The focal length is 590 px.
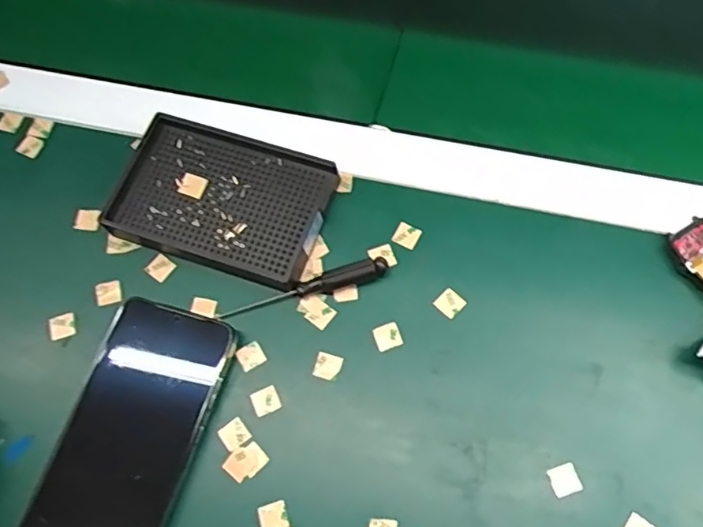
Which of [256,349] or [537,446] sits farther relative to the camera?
[256,349]

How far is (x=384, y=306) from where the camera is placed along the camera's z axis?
1.266 feet

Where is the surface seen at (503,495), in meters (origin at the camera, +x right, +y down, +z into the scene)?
(0.088, 0.134, 0.338)

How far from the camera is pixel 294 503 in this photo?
34.8 cm

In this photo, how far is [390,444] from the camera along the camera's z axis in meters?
0.353

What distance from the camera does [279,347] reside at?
38.4cm

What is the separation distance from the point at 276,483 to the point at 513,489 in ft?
0.454

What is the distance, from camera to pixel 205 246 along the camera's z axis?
0.400m

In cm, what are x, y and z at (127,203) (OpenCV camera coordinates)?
(-15.2, -4.0, 41.3)

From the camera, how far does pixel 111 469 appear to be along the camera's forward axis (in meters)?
0.354

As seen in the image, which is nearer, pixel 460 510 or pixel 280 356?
pixel 460 510

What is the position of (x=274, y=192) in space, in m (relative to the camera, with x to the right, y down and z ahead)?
(-0.052, -0.049, 0.410)

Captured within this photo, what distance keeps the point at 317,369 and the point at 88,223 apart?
193 mm

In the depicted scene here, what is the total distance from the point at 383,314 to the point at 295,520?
0.436ft

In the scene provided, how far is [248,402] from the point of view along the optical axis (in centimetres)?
37.1

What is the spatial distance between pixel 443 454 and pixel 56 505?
0.227 m

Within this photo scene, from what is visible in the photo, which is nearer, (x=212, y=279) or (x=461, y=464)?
(x=461, y=464)

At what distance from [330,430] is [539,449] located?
12.5 cm

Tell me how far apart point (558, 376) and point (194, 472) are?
0.227m

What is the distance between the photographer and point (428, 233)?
0.402 meters

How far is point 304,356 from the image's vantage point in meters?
0.380
